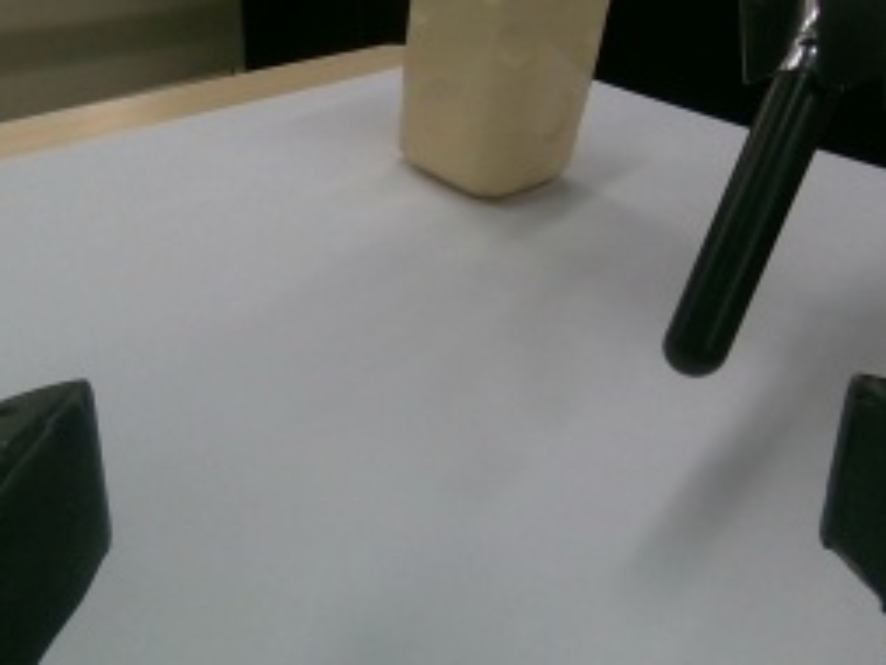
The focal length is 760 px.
### Can the hand, opened 1.4 in, get around the handle near (800, 103)?
A) Yes
B) No
A) Yes

### How long is it, the handle near (800, 103)?
A) 1.9 in
B) 3.1 in
B) 3.1 in

### Given the handle near (800, 103) and the cream square cup, return the one closer to the camera.
A) the handle
B) the cream square cup
A) the handle

